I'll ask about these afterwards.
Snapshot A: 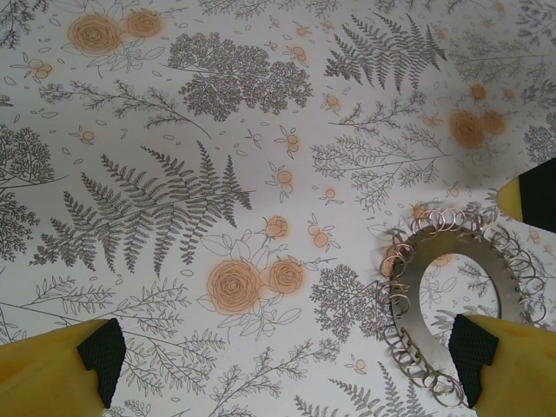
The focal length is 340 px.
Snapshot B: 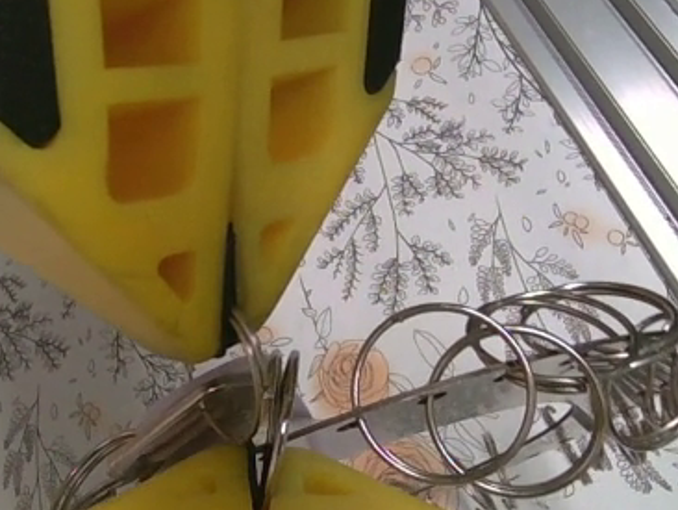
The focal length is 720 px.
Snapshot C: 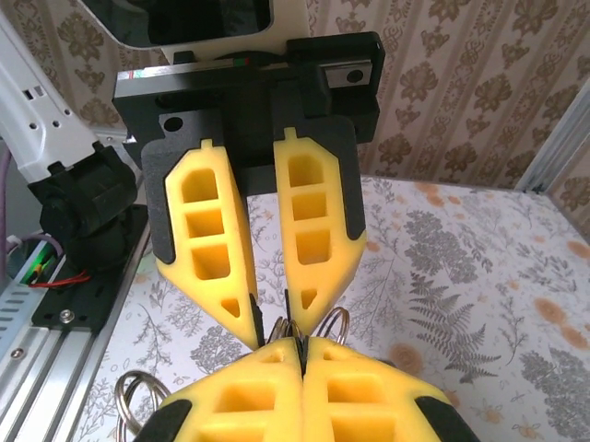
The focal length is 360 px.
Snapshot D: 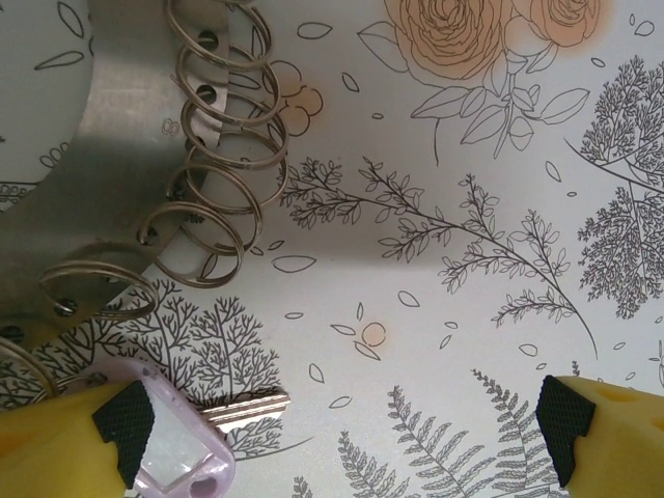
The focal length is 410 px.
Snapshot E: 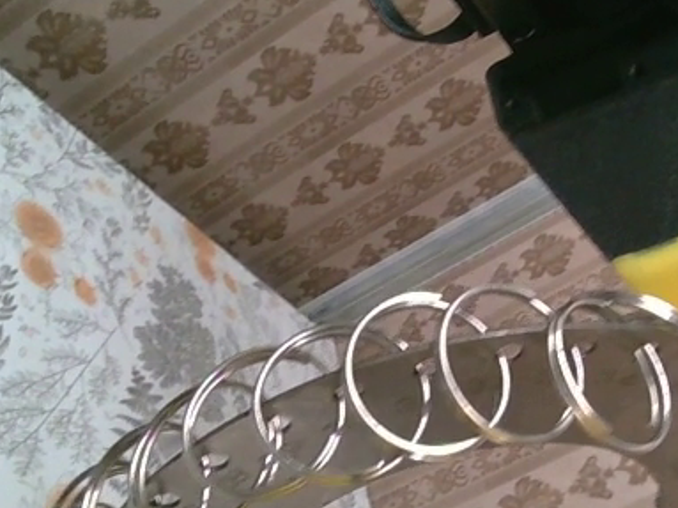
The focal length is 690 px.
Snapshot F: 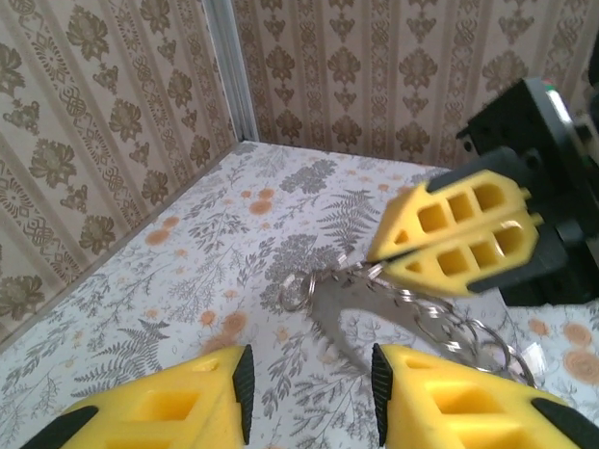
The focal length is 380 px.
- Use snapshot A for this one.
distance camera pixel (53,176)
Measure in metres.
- 0.244 m
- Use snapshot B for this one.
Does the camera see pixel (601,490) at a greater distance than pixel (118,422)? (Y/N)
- N
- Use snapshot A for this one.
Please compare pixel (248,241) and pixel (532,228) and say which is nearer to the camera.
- pixel (248,241)
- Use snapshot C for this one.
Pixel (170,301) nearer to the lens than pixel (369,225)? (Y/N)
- Y
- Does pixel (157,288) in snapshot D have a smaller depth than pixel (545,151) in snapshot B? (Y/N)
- Y
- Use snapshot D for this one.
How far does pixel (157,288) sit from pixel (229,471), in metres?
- 0.054 m
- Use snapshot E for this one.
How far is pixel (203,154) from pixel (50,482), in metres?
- 0.441 m
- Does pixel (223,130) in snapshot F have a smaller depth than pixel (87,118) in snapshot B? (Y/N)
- N
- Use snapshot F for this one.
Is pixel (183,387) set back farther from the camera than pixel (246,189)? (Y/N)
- N
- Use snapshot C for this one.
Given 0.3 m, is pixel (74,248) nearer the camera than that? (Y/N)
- N
